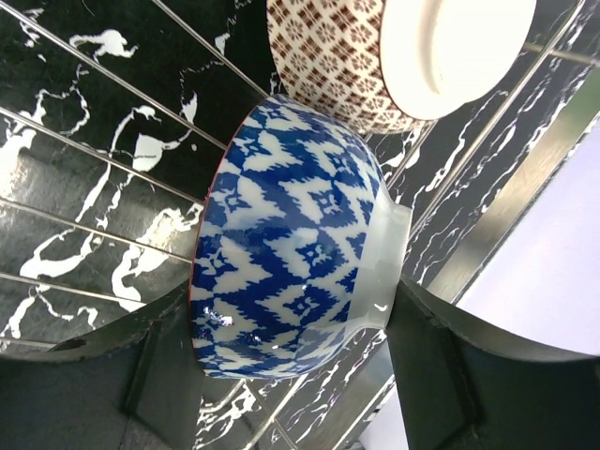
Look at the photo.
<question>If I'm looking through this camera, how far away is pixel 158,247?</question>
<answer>The depth is 8.0 inches.</answer>
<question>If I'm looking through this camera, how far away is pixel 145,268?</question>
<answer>The depth is 8.1 inches.</answer>
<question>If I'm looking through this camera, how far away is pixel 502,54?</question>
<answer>The depth is 5.6 inches.</answer>
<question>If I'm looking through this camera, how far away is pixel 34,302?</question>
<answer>The depth is 7.1 inches.</answer>
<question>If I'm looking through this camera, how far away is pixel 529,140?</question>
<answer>The depth is 14.5 inches.</answer>
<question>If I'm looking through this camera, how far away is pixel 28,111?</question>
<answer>The depth is 5.7 inches.</answer>
